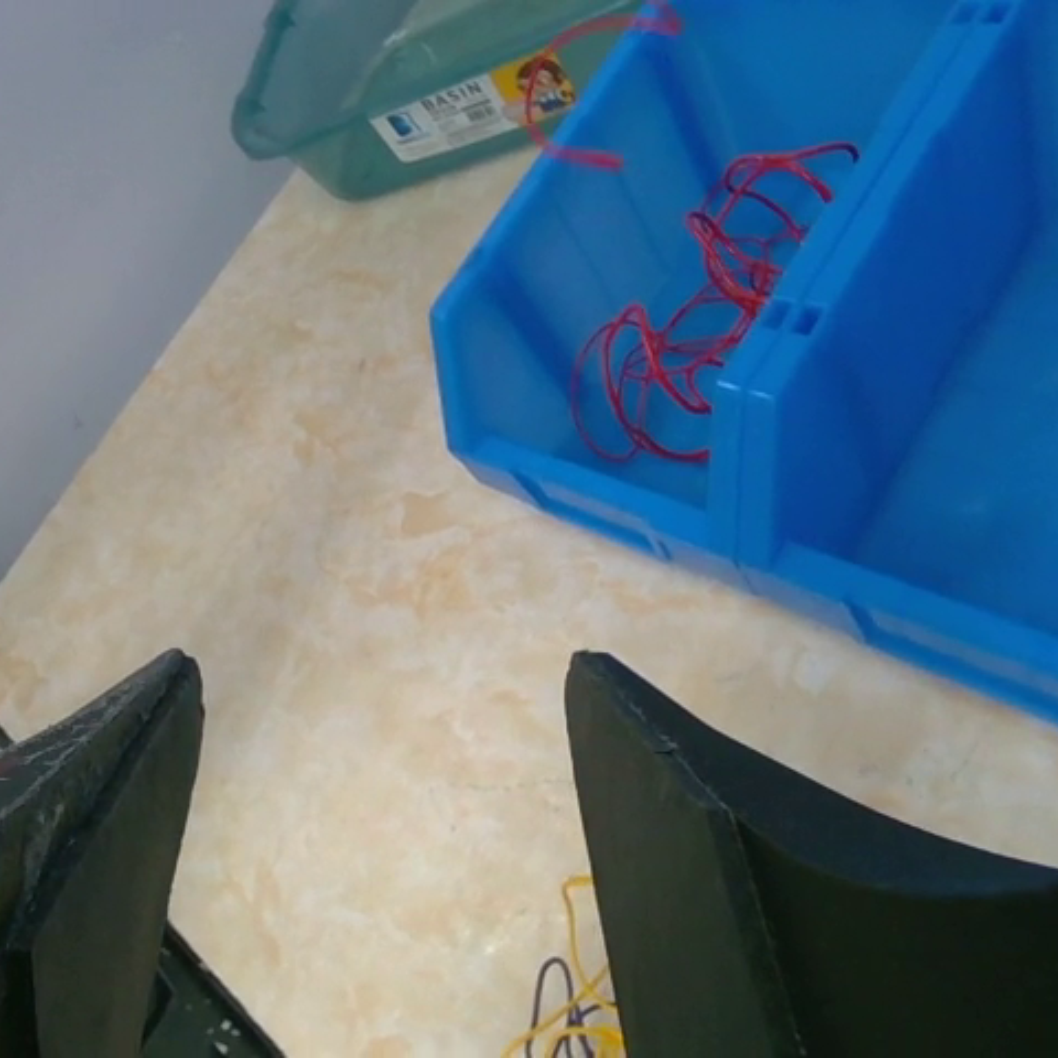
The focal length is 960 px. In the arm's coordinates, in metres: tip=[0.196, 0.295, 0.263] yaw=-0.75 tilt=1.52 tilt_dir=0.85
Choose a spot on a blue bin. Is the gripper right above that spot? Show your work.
Blue bin: at (1045, 424)
Going straight down, the gripper lands at: (772, 973)
Gap right in the picture ≈ 0.146 m
Gap up in the picture ≈ 0.174 m
Picture right, in the arm's axes = (cos(yaw), sin(yaw)) = (cos(-0.75), sin(-0.75)) = (0.732, -0.682)
Picture up, in the arm's axes = (-sin(yaw), cos(yaw)) = (0.682, 0.732)
Move = gap right × picture right + gap up × picture up = 0.146 × (0.732, -0.682) + 0.174 × (0.682, 0.732) = (0.226, 0.028) m
New position = tip + move = (0.196, 0.295) + (0.226, 0.028) = (0.422, 0.323) m
Length of the move = √(0.226² + 0.028²) = 0.228 m
Lined up (within 0.02 m)? 0.228 ≥ 0.02, so no
